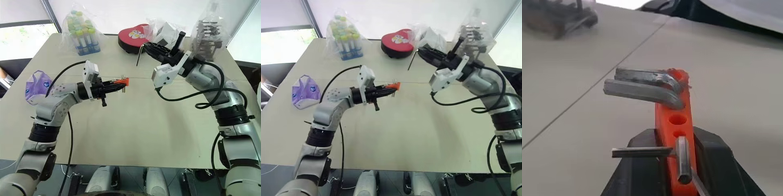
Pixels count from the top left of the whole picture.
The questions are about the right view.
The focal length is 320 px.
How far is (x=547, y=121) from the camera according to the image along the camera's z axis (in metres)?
0.33

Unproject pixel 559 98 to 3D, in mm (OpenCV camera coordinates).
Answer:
(-109, 0, 369)

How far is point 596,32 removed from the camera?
573 millimetres

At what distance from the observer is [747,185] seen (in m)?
0.07

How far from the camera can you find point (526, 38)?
51.2 centimetres

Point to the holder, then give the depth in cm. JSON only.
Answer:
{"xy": [675, 127], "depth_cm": 8.0}

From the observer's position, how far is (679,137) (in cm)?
7.7

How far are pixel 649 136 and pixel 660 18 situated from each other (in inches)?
24.53

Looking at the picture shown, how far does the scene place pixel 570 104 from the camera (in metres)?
0.36

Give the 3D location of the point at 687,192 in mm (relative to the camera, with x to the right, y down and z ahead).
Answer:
(8, 21, 69)

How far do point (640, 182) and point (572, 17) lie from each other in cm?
51.0

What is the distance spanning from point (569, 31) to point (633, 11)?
0.22 metres

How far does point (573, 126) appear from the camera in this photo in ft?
1.06

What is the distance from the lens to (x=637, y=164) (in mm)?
73

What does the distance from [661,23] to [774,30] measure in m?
0.22
